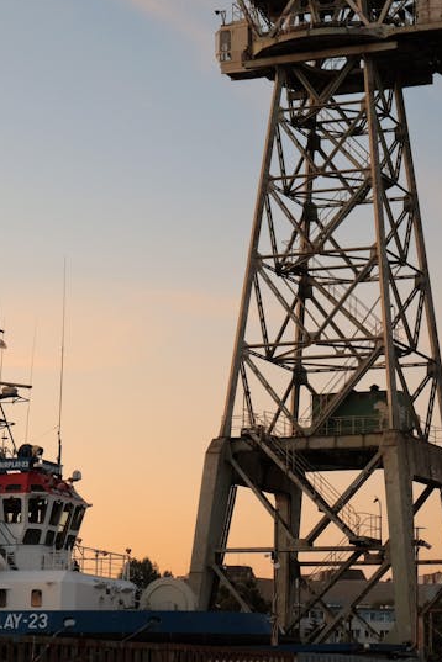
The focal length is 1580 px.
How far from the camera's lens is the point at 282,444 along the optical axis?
167ft

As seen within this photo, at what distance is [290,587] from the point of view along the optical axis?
51585 mm

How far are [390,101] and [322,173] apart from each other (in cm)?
382

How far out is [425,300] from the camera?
52146 millimetres

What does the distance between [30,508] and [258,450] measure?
24.9 ft

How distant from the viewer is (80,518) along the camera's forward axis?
174 feet

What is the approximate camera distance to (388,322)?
4965 centimetres

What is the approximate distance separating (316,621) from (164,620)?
11616mm

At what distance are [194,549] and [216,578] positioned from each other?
5.21 ft

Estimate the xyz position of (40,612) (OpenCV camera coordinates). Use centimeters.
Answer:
(-520, 808, 4581)

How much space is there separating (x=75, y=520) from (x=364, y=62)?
18.0 metres

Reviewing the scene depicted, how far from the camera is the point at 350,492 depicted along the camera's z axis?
48.7 meters

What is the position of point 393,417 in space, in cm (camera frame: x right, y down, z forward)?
(533, 267, 4902)

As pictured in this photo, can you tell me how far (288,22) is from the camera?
53.3 meters

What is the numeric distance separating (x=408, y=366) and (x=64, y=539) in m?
12.6

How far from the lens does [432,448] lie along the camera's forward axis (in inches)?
2029

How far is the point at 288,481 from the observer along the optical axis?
179ft

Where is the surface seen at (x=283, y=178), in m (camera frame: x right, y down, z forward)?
(2.09, -5.12, 52.59)
